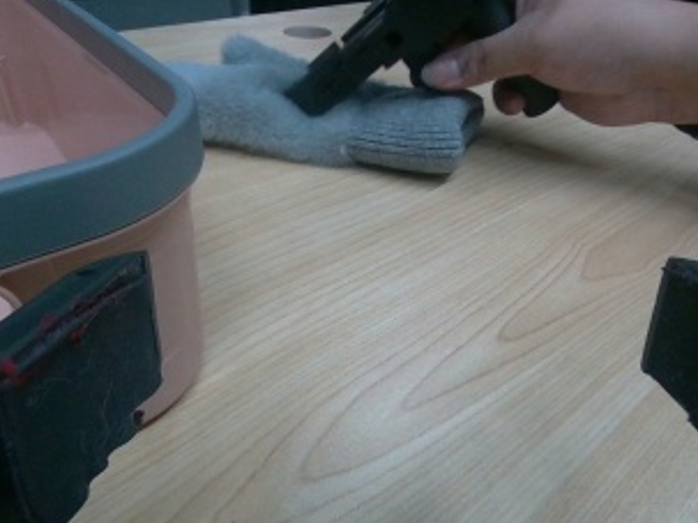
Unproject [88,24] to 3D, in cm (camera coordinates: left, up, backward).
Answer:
(8.9, 8.1, -17.0)

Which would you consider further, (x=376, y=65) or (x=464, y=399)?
(x=376, y=65)

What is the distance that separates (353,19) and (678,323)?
562mm

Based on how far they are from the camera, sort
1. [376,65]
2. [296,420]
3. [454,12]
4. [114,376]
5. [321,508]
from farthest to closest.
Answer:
[376,65]
[454,12]
[296,420]
[321,508]
[114,376]

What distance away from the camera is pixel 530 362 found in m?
0.179

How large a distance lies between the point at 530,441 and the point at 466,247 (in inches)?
3.91

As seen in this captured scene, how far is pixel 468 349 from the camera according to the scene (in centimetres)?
18.3

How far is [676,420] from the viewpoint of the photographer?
0.530ft

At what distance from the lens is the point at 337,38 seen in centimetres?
49.8

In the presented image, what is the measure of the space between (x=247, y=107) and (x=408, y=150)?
0.096m

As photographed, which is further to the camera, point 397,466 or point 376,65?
point 376,65

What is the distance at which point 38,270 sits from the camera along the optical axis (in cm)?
9.6

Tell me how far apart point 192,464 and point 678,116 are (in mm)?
270

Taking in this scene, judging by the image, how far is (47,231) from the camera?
9.2 cm

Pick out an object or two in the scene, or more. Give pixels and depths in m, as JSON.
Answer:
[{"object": "pink tub", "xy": [40, 176], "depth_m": 0.089}]

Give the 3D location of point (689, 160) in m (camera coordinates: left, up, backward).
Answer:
(-0.222, 0.066, -0.320)

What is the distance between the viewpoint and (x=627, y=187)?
11.26 inches

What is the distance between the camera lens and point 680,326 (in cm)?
8.1
